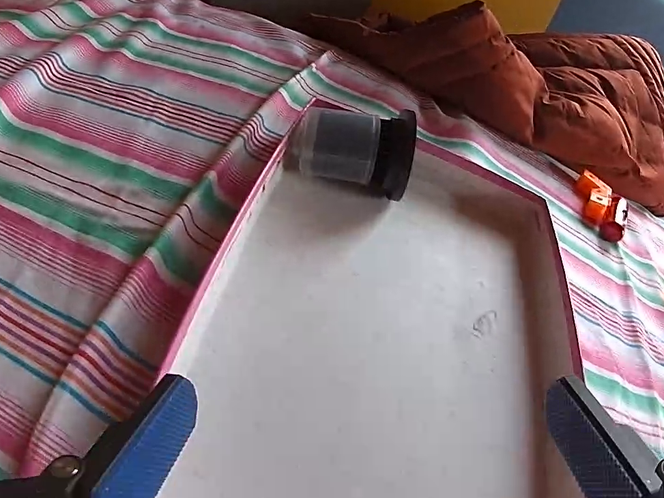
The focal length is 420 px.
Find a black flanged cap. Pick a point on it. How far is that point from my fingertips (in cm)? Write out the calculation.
Where the fingertips would meet: at (368, 363), depth ~ 13.1 cm
Black flanged cap: at (394, 160), depth ~ 24.2 cm
Ahead = object depth - fingertip depth = 24.2 - 13.1 = 11.1 cm
Right of the fingertips ~ 1.5 cm
Down from the fingertips ~ -9.0 cm
Total distance = sqrt(ahead**2 + right**2 + down**2) = sqrt(11.1**2 + 1.5**2 + (-9.0)**2) = 14.4 cm
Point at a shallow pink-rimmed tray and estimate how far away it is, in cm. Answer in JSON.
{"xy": [371, 493], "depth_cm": 15.3}
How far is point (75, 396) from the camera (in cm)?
12.5
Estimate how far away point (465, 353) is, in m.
0.217
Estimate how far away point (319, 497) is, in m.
0.145
